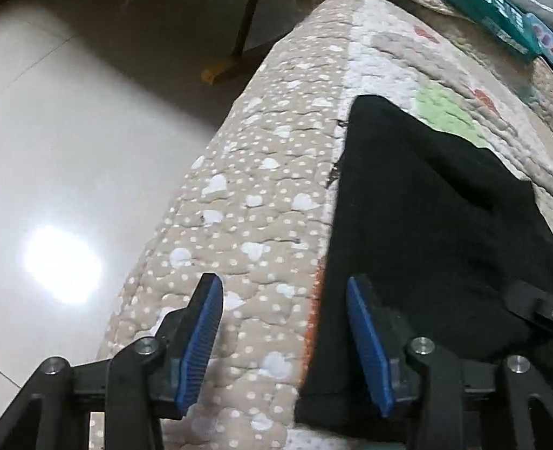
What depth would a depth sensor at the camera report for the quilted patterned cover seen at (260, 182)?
Roughly 19.8 cm from the viewpoint.
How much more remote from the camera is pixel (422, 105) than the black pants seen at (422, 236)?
Close to 10.6 cm.
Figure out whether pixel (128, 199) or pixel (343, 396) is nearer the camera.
Closer: pixel (343, 396)
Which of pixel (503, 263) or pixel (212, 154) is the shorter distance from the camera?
Pretty sure it's pixel (503, 263).
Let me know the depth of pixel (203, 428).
Maybe 12.1 cm.
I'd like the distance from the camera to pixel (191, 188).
Somewhere near 21.0 cm.
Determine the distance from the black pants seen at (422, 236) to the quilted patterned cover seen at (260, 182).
Just about 9.8 cm.
